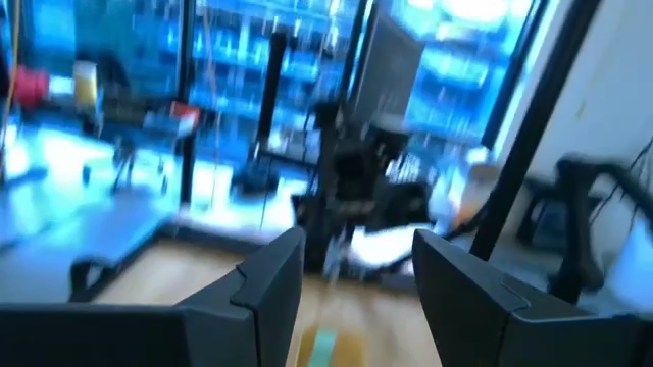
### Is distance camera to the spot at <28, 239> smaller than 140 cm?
No

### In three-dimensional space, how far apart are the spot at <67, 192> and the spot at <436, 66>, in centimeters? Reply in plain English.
The spot at <67, 192> and the spot at <436, 66> are 351.9 cm apart.

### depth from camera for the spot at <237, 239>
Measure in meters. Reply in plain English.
In camera coordinates, the spot at <237, 239> has a depth of 0.822 m.

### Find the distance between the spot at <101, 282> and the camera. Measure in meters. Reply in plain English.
In this image, the depth of the spot at <101, 282> is roughly 0.597 m.

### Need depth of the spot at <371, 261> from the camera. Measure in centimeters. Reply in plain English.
Seen from the camera, the spot at <371, 261> lies at a depth of 81.9 cm.

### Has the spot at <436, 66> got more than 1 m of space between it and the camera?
Yes

